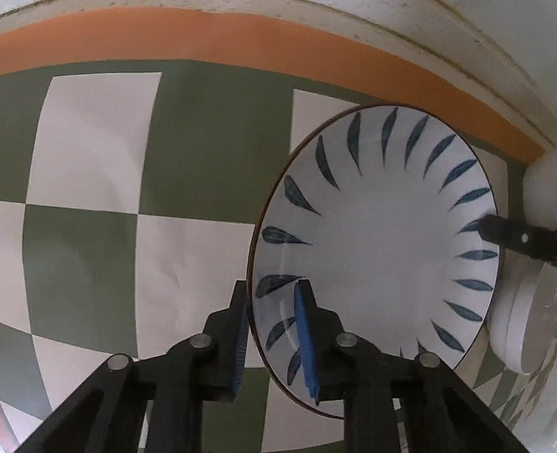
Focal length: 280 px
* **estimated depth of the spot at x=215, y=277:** 5.3 inches
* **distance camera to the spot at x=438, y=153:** 5.7 inches
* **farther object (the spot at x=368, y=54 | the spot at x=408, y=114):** The spot at x=368, y=54
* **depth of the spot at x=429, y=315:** 5.7 inches
